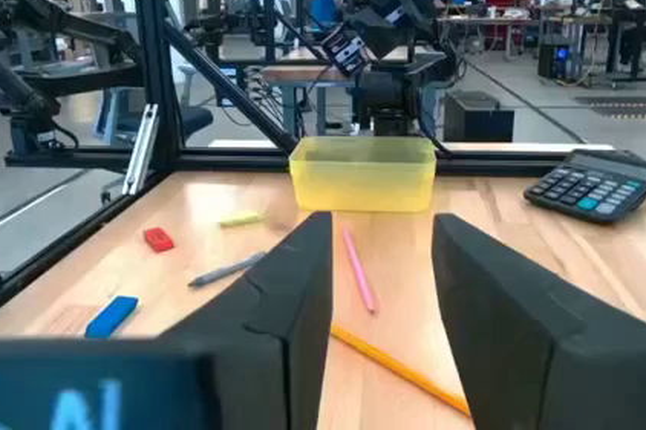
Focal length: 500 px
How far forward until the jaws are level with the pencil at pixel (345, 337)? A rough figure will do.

about 8in

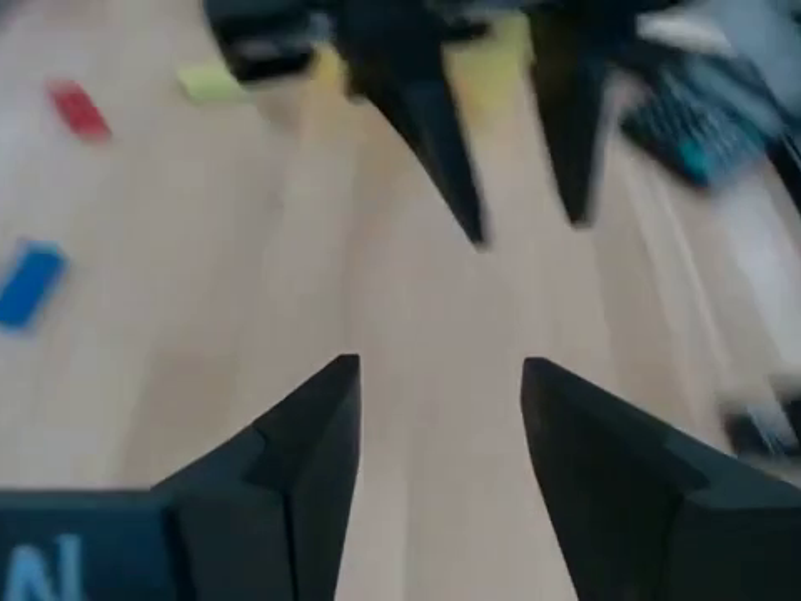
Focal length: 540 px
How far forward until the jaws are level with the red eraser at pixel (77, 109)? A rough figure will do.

about 11in

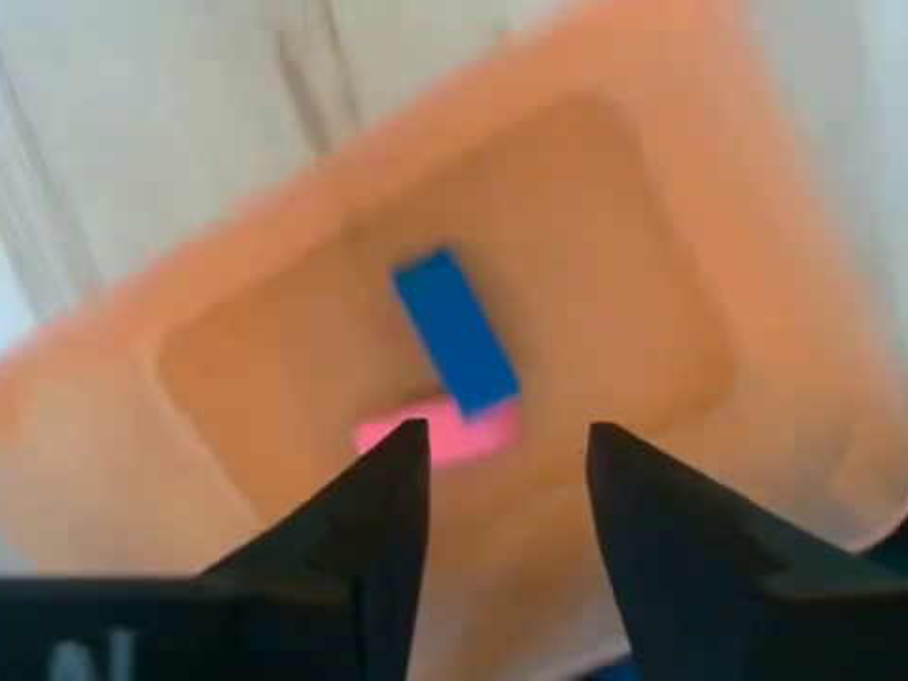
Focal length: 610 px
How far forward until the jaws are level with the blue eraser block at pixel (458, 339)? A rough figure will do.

about 3in

